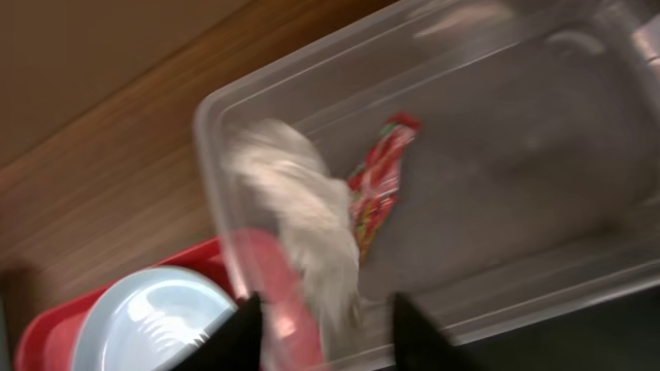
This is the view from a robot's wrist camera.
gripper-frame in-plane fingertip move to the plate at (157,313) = left: 15.6 cm / down: 16.2 cm
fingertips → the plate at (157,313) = 27.2 cm
